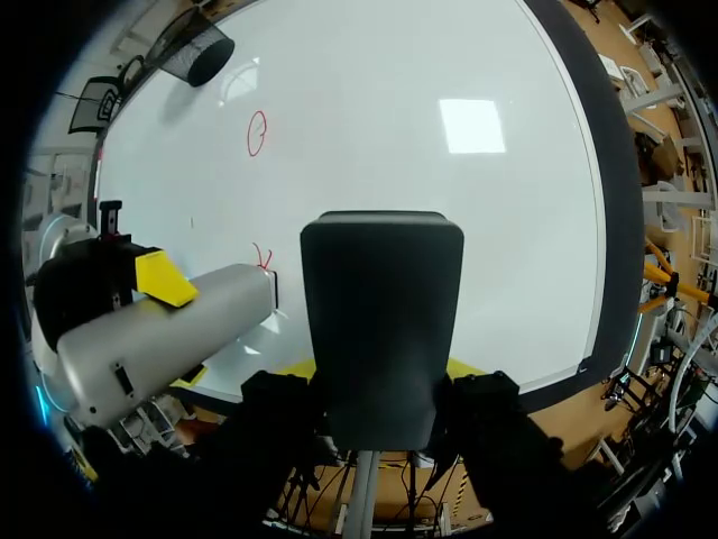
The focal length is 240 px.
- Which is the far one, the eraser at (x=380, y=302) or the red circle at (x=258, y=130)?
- The red circle.
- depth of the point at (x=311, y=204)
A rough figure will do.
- About 7 in.
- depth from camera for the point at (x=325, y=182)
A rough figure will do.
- About 7 in.
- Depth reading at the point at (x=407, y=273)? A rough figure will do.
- About 3 in.
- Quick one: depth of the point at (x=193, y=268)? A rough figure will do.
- About 8 in.
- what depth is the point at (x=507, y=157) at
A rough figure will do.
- About 6 in.
